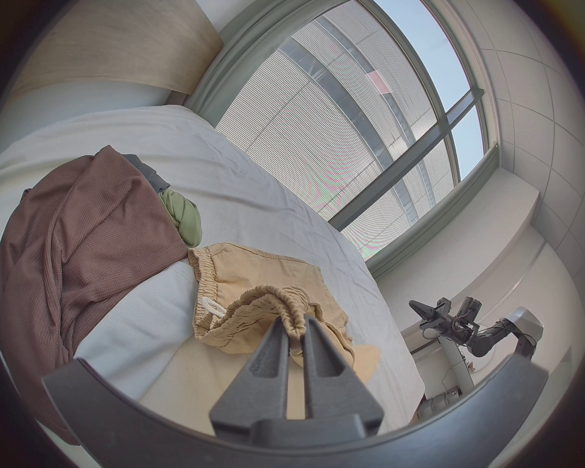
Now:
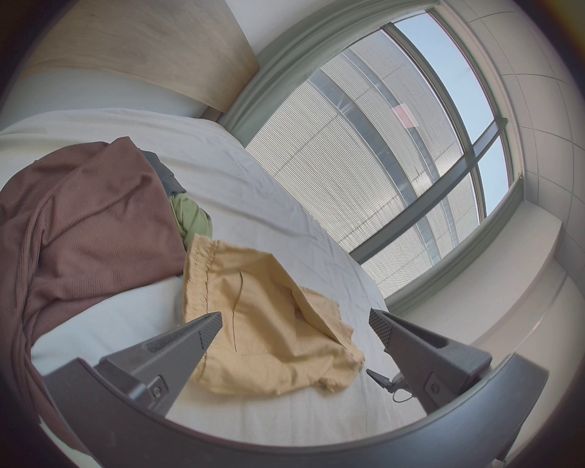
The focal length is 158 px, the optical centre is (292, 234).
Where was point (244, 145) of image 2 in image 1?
[214, 125]
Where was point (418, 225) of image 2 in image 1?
[395, 188]
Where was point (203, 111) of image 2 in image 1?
[168, 96]
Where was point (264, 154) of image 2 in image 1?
[235, 129]
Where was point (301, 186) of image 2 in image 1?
[277, 159]
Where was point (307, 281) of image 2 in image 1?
[290, 249]
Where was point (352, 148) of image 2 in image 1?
[326, 116]
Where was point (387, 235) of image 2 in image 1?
[365, 199]
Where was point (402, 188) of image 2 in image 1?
[378, 153]
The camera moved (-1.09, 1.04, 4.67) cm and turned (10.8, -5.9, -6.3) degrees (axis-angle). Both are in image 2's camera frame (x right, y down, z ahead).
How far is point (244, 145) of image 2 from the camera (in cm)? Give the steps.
Match in image 1: (214, 125)
Lens distortion: too large to triangulate
Estimated depth ≈ 98.0 cm
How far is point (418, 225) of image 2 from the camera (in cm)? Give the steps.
Match in image 1: (395, 188)
Lens distortion: too large to triangulate
Estimated depth ≈ 123.1 cm
